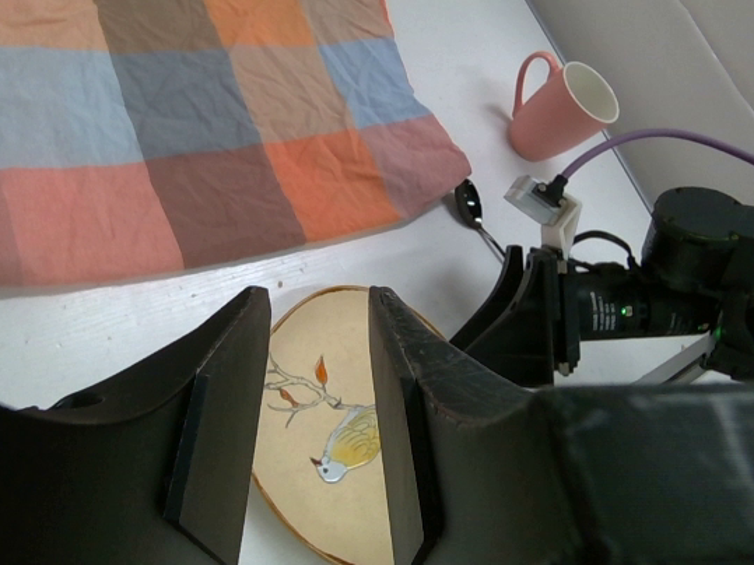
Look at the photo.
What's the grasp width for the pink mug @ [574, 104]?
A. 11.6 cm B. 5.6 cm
A

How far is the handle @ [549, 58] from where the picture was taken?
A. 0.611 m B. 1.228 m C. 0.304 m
A

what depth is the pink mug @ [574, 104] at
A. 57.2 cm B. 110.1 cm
A

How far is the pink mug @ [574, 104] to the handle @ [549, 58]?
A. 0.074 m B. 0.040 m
A

